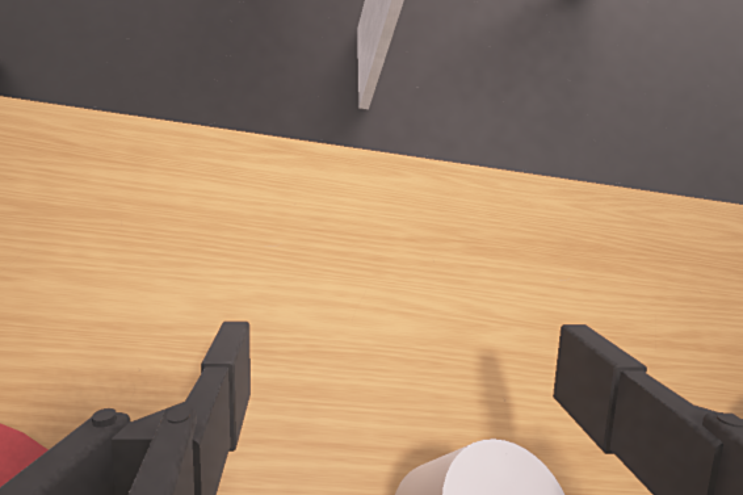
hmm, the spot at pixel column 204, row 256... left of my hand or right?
left
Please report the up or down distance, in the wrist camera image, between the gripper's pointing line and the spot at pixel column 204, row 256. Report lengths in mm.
up 19 mm
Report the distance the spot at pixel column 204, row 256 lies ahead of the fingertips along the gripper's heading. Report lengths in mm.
65 mm
